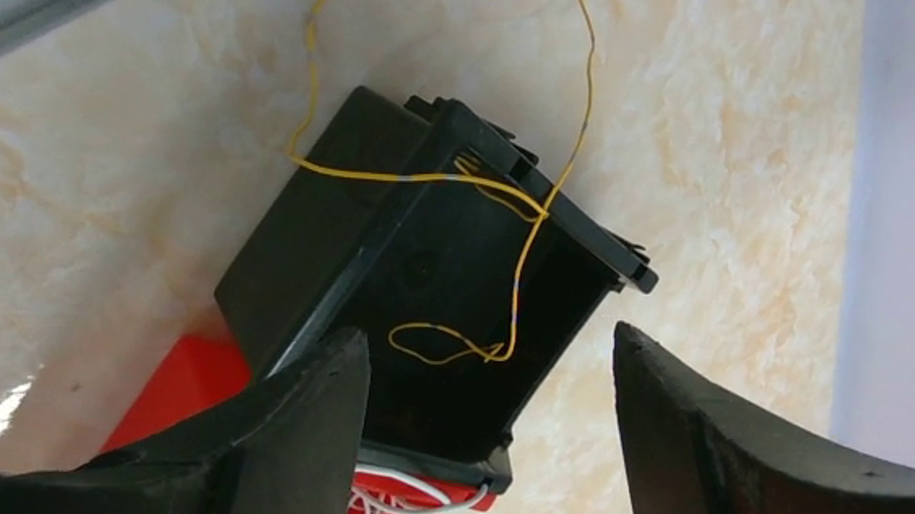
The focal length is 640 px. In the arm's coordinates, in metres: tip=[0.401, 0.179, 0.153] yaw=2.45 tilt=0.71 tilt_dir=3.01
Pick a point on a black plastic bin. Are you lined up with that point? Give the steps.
Black plastic bin: pixel (371, 256)
Where the gripper would land if lowered straight down: (347, 216)
Offset right in the picture ~ -0.004 m
Offset up in the picture ~ -0.002 m
Picture right, in the arm's axes = (cos(yaw), sin(yaw)) = (cos(2.45), sin(2.45)) = (-0.770, 0.638)
Picture up, in the arm's axes = (-sin(yaw), cos(yaw)) = (-0.638, -0.770)
Move = offset right * picture right + offset up * picture up = -0.004 * (-0.770, 0.638) + (-0.002) * (-0.638, -0.770) = (0.004, -0.001) m
Target = tip + move = (0.401, 0.179) + (0.004, -0.001) = (0.405, 0.178) m
Length of the move = sqrt(0.004**2 + (-0.001)**2) = 0.004 m
Lined up (within 0.02 m)? 0.004 < 0.02, so yes
